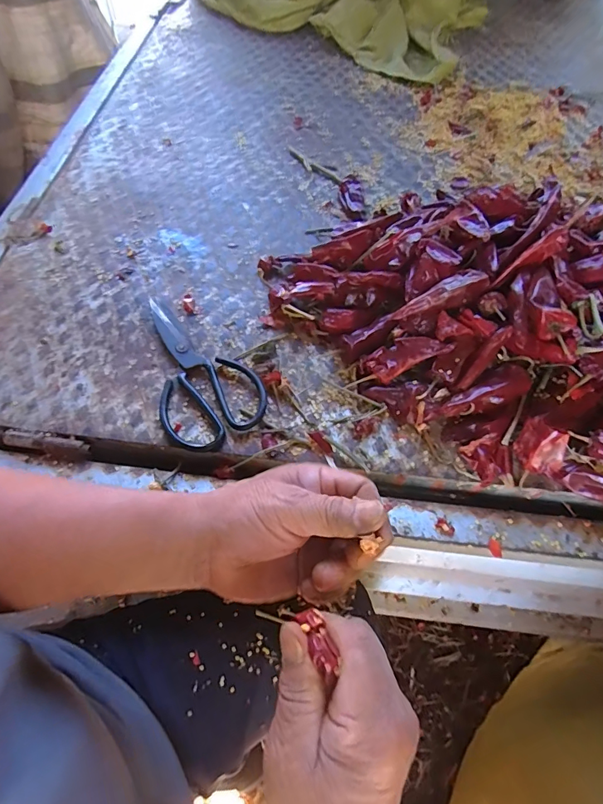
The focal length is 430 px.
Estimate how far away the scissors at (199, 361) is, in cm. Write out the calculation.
Opposite edges: (149, 309), (267, 396)
Physical size across the line of sight ≈ 14.7 cm
Apparent size = sqrt((267 - 149)^2 + (396 - 309)^2) = 147 px
Depth = focal length * physical size / apparent size = 430 * 14.7 / 147 = 43.0 cm
